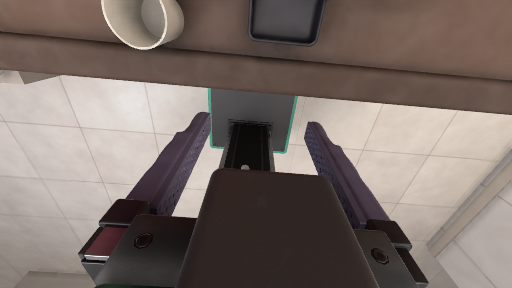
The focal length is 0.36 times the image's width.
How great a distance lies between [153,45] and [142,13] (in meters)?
0.079

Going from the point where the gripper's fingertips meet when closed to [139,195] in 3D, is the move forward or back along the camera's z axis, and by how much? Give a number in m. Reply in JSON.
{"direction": "back", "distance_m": 0.088}

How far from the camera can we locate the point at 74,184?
146.5 cm

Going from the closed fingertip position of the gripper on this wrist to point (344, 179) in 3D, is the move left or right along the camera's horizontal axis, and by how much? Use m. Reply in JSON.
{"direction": "right", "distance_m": 0.044}

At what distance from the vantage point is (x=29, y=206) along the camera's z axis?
62.69 inches

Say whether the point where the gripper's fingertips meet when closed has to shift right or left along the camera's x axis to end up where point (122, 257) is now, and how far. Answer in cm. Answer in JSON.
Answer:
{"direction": "left", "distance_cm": 3.6}

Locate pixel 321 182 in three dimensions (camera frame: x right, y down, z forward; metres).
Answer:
(0.016, 0.010, 0.049)

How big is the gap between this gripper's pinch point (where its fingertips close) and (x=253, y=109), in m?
0.740

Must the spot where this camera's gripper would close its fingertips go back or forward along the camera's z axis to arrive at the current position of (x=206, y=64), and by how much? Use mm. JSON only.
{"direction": "forward", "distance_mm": 105}

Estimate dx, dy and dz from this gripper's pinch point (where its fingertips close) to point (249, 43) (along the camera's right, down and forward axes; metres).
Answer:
(-0.011, -0.126, 0.109)

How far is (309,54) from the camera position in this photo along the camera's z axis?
0.929ft

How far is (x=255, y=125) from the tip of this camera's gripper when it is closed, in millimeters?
746

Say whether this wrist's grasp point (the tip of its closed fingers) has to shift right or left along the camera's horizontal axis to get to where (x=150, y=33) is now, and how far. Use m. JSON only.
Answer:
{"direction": "left", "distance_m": 0.142}

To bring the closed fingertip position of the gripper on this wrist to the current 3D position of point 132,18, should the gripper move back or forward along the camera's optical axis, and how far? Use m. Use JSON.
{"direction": "forward", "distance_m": 0.069}

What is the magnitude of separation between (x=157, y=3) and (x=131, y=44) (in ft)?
0.250

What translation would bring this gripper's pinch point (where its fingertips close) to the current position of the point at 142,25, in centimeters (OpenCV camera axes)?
(-14.9, -13.7, 8.5)

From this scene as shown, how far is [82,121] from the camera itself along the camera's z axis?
1199 mm

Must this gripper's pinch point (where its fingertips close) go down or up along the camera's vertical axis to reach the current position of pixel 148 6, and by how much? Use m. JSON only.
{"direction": "up", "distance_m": 0.158}

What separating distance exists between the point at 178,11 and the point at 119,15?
0.210 feet

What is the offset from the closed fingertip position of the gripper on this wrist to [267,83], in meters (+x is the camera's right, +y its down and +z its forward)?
(0.014, -0.072, 0.117)
